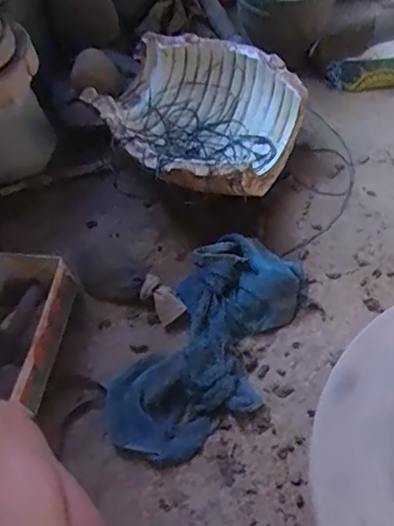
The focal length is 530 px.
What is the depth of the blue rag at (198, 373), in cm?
83.0
